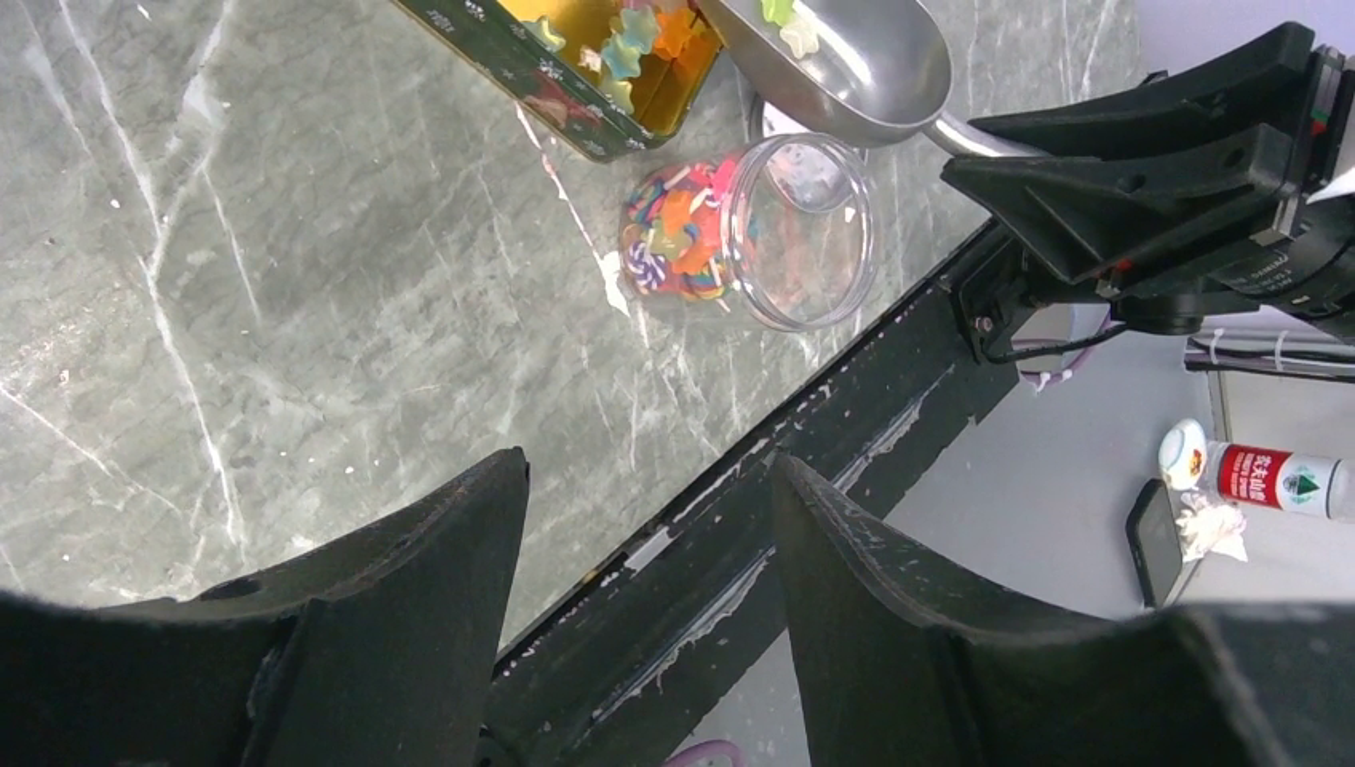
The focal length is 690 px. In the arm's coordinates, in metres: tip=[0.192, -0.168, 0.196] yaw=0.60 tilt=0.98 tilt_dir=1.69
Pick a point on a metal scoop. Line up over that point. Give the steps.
Metal scoop: at (863, 91)
Where the gripper would land: (424, 403)
Error right in the image ≈ 0.164 m
Error up in the image ≈ 0.139 m
Image right, in the arm's axes = (cos(yaw), sin(yaw)) = (cos(0.60), sin(0.60)) = (0.825, 0.565)
Image up, in the arm's axes = (-sin(yaw), cos(yaw)) = (-0.565, 0.825)
Move = error right × image right + error up × image up = 0.164 × (0.825, 0.565) + 0.139 × (-0.565, 0.825) = (0.057, 0.207) m
Goal = tip + move = (0.192, -0.168) + (0.057, 0.207) = (0.249, 0.039) m
Length of the move = √(0.057² + 0.207²) = 0.215 m
Lined up already (within 0.02 m)? 0.215 ≥ 0.02, so no
